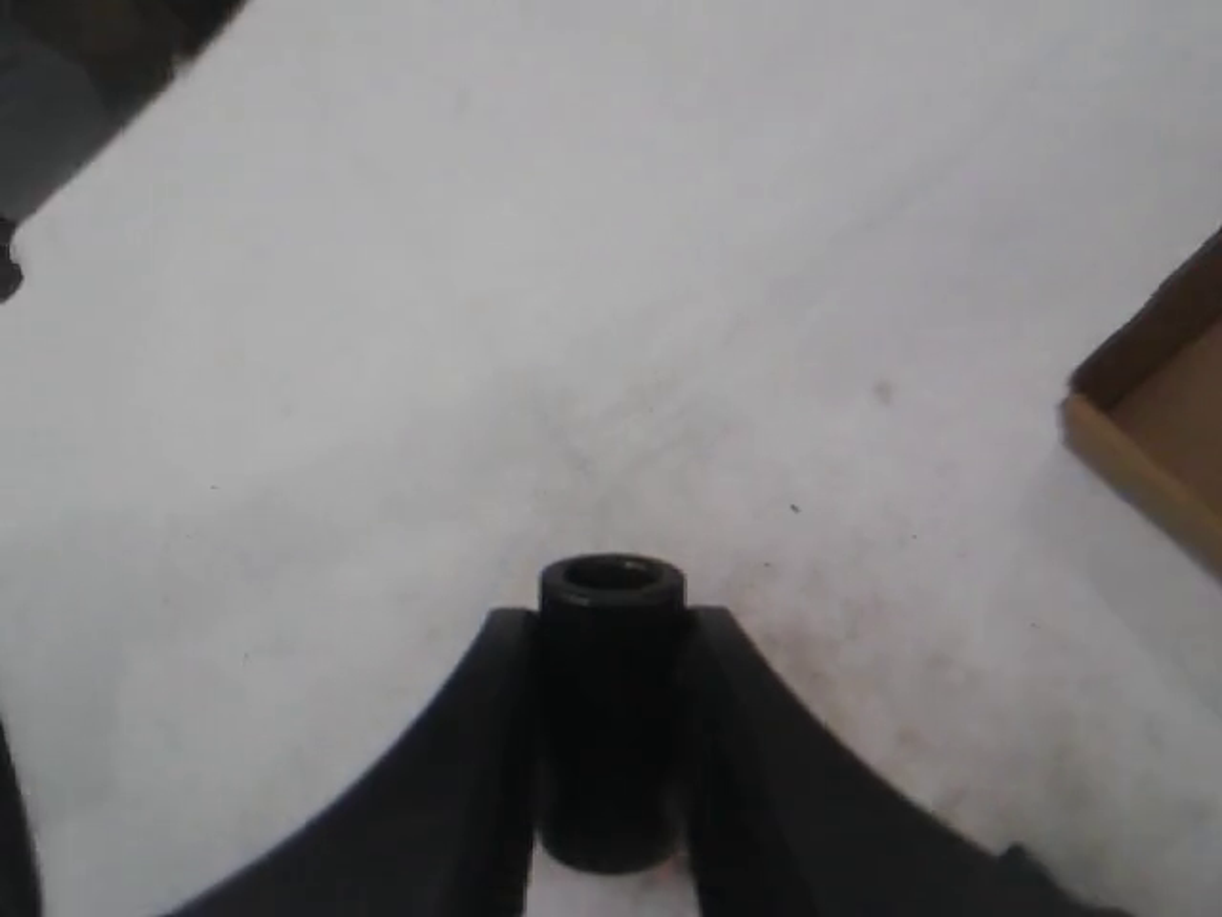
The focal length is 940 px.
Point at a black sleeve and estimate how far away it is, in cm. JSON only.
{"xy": [611, 736], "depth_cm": 10.4}
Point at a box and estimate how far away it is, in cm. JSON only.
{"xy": [1144, 428], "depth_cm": 33.5}
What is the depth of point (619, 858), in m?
0.10
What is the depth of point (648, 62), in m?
0.50
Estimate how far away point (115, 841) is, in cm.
41.5
